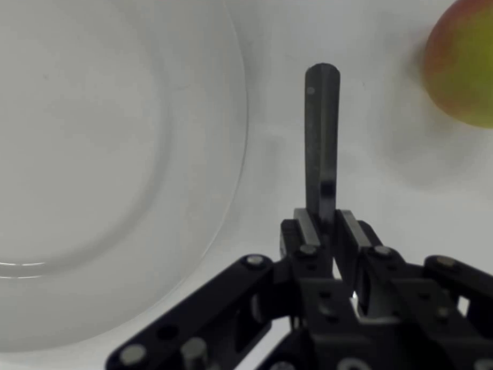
**Question:** Tell me if the fork near (321, 136) would slide into a 4 centimeters opening without touching the sides. Return a boolean.
**Answer:** True

**Question:** What's the biggest dimension of the fork near (321, 136), in cm? Reply in plain English.
**Answer:** 6.9 centimeters, roughly.

**Question:** what is distance of the fork near (321, 136) to the camera
(Unit: cm) Reply in plain English.
**Answer:** 16.1 centimeters from the camera.

